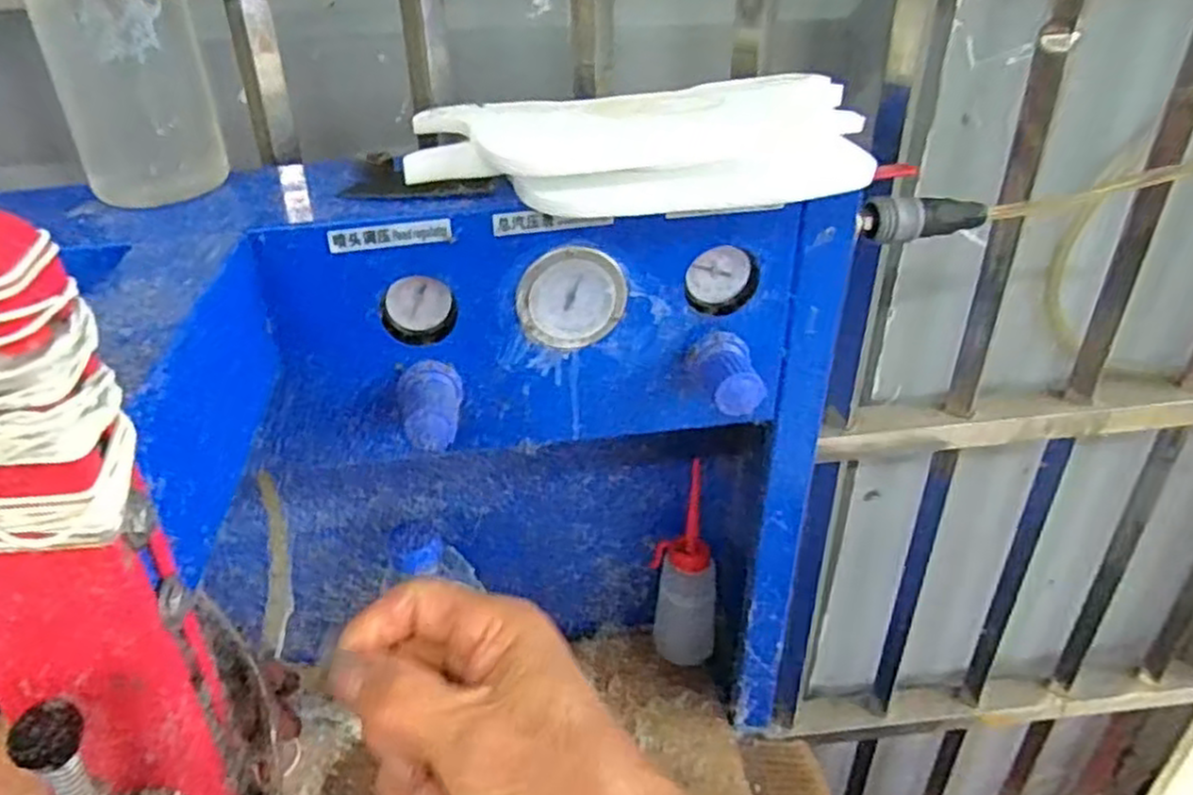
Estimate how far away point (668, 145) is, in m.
0.389
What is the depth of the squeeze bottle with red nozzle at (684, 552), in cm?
61.7
